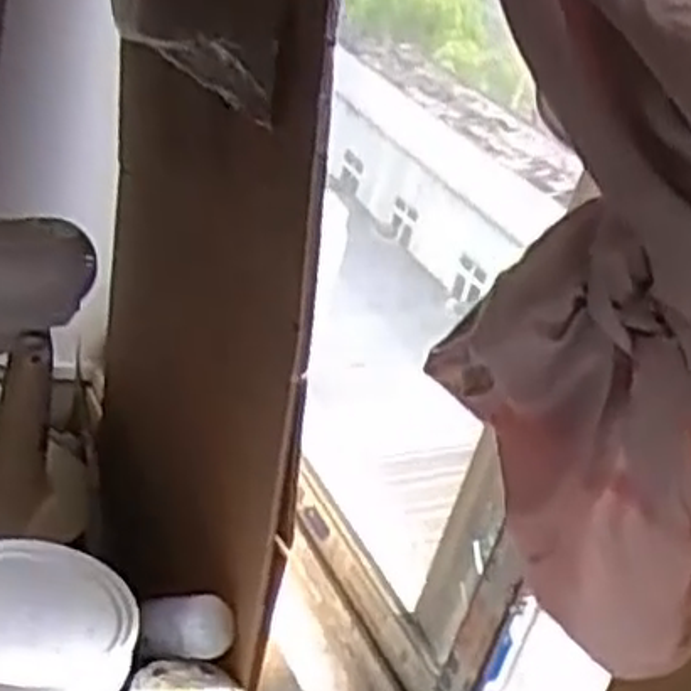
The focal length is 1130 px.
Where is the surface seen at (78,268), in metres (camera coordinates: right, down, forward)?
(-0.272, -0.077, 1.159)

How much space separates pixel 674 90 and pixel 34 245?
2.578ft

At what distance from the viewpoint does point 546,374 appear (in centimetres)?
54.0

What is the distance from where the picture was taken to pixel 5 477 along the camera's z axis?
4.342 feet

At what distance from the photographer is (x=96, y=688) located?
0.947 m

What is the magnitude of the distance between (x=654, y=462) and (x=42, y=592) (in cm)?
62.4

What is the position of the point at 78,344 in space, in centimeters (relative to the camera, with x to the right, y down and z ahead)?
(-34.7, 0.0, 146.6)

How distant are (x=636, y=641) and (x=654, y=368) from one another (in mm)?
141

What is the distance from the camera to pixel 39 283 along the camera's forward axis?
1155mm

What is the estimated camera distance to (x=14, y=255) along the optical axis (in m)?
1.143

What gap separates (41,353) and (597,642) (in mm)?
803

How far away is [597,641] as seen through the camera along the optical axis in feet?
1.871

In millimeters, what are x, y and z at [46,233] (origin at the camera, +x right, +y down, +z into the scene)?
(-306, -114, 1167)

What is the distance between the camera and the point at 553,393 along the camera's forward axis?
0.545m

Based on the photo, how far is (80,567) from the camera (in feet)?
3.397

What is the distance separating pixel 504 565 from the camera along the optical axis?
0.890m
